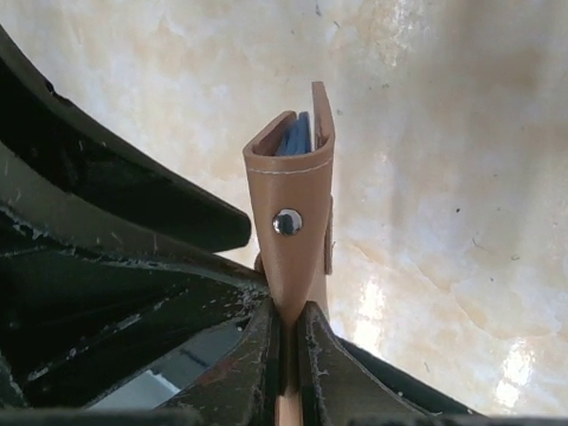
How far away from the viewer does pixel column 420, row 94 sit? 21.5 centimeters.
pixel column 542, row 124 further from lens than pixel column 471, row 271 No.
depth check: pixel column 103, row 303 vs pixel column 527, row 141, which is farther Pixel column 527, row 141.
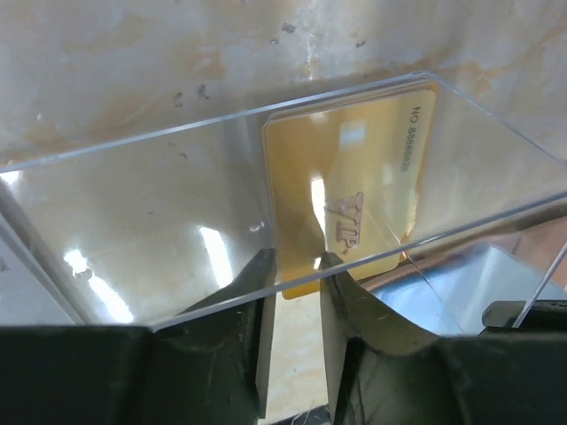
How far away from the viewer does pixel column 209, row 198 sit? 12.9 centimeters.
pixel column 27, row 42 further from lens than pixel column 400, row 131 No.
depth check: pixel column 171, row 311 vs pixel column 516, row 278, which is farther Pixel column 516, row 278.
